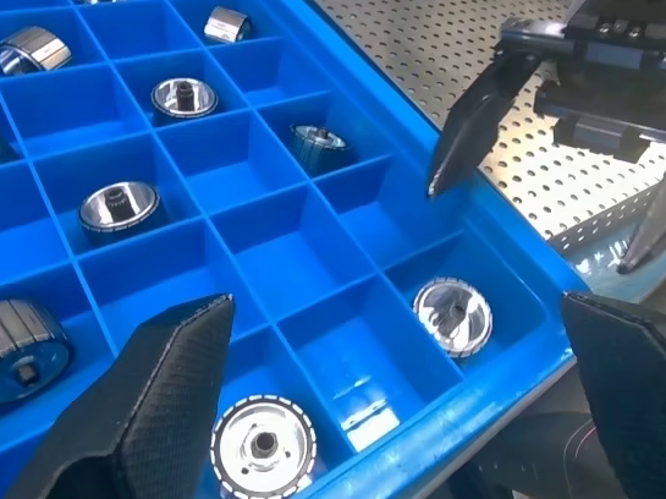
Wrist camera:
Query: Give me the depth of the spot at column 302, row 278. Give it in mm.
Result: around 234 millimetres
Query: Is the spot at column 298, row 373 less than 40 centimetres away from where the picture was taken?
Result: yes
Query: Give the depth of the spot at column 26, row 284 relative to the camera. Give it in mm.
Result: around 178 millimetres
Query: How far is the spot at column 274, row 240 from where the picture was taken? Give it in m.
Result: around 0.244 metres
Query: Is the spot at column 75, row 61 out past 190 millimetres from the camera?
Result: yes
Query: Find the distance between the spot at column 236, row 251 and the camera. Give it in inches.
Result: around 9.2 inches
